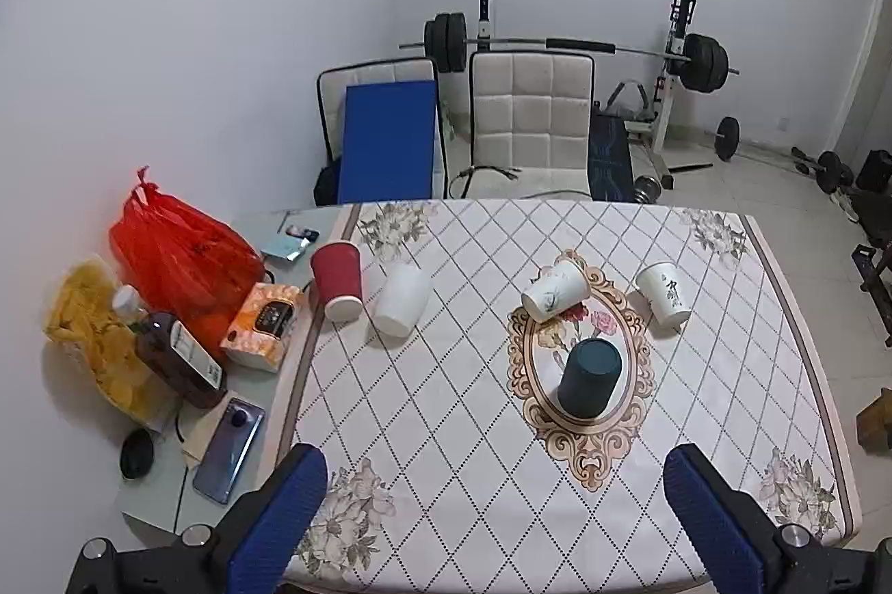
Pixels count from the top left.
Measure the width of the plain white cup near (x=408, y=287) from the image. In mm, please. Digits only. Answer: 69
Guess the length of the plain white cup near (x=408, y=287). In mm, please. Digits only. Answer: 110
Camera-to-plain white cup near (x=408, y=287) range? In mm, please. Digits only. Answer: 603
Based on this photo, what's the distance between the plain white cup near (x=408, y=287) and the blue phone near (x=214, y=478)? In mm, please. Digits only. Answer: 409
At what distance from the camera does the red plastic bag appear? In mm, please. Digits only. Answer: 527
